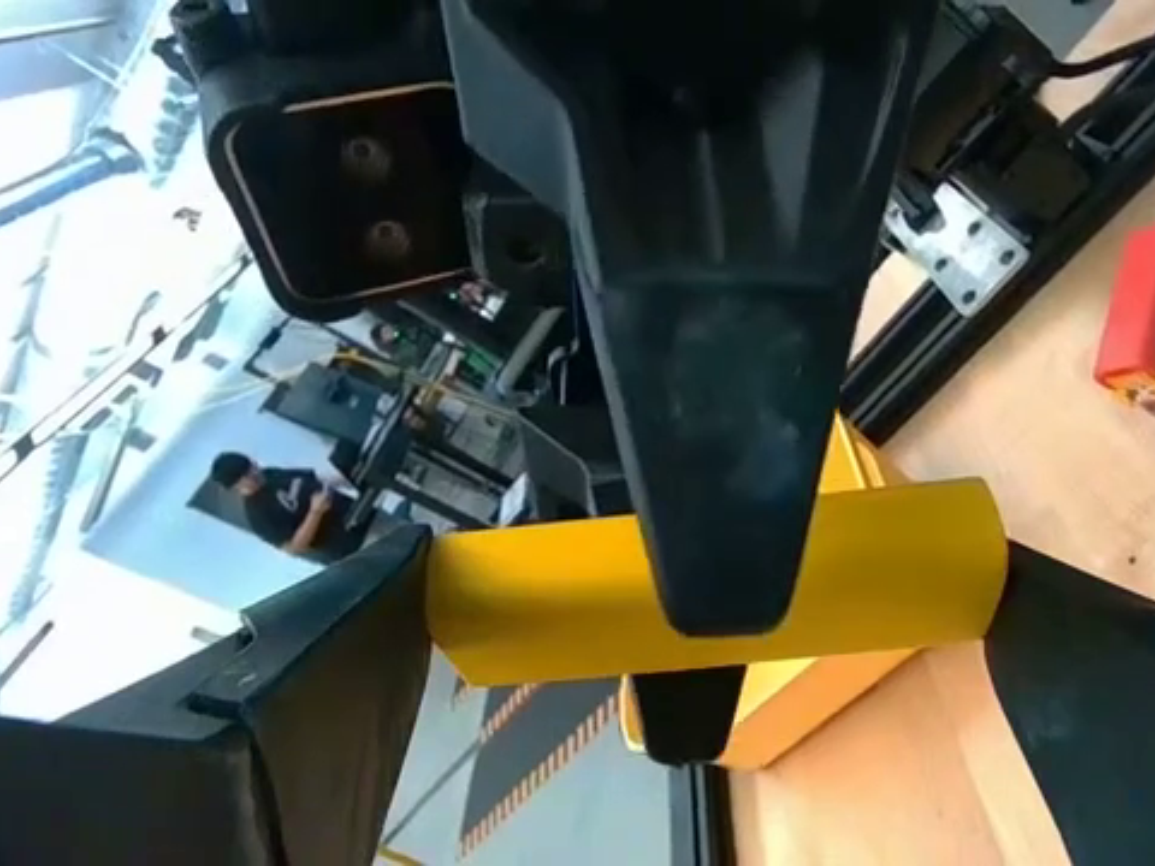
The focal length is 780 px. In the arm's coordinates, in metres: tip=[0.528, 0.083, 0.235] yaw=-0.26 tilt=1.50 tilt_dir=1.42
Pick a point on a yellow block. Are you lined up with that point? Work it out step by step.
Yellow block: at (889, 578)
Going straight down, the gripper lands at: (725, 576)
Error right in the picture ≈ 0.015 m
Error up in the picture ≈ -0.005 m
Picture right, in the arm's axes = (cos(yaw), sin(yaw)) = (cos(-0.26), sin(-0.26)) = (0.966, -0.257)
Picture up, in the arm's axes = (-sin(yaw), cos(yaw)) = (0.257, 0.966)
Move = error right · picture right + error up · picture up = 0.015 · (0.966, -0.257) + (-0.005) · (0.257, 0.966) = (0.013, -0.009) m
Target = tip + move = (0.528, 0.083) + (0.013, -0.009) = (0.541, 0.074) m
Distance to move = √(0.013² + (-0.009)²) = 0.016 m
Lined up (within 0.02 m)? 0.016 < 0.02, so yes
